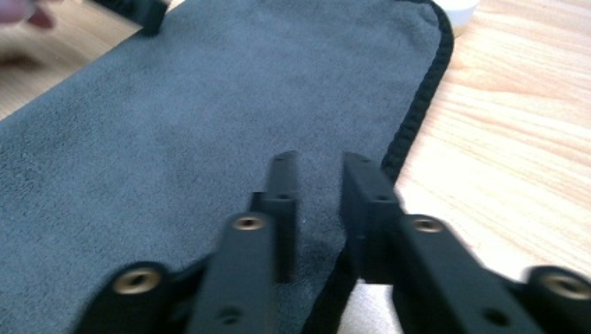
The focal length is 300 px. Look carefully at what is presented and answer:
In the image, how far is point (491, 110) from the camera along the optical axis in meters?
0.19

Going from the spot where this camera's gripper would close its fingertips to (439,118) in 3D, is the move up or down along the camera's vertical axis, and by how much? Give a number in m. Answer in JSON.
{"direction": "up", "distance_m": 0.035}

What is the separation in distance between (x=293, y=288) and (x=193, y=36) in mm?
192

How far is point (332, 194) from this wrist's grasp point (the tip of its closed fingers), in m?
0.03

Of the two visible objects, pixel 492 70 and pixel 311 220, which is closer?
pixel 311 220

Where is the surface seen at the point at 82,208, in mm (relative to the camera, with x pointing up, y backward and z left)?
(-18, -128, 90)

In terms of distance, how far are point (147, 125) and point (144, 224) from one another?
0.224ft

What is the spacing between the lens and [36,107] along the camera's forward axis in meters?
0.17

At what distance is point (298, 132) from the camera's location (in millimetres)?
167

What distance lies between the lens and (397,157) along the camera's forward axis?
151 millimetres

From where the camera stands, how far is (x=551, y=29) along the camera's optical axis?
246 mm

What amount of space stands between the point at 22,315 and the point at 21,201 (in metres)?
0.06

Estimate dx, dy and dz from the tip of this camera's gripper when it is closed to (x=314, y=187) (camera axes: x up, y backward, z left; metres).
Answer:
(-0.003, -0.027, 0.000)

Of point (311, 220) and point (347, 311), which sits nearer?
point (347, 311)

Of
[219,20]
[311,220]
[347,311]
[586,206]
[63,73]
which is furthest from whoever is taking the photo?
[219,20]

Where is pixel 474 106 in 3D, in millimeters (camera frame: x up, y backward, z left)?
(38, -188, -112)

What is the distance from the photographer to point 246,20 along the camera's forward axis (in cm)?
23.1

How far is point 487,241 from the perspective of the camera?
13.4 cm

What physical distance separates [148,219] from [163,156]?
40mm

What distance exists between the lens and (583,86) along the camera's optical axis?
0.20 metres

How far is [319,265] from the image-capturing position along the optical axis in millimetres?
109

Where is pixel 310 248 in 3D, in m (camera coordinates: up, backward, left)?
(-0.031, -0.115, -0.006)

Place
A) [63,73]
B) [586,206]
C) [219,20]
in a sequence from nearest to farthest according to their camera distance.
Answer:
[586,206], [63,73], [219,20]

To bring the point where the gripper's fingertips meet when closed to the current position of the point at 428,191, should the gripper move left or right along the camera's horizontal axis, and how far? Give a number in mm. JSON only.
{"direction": "right", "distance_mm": 57}

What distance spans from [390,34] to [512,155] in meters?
0.12

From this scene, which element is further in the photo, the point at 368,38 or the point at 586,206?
the point at 368,38

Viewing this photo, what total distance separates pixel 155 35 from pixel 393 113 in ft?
0.56
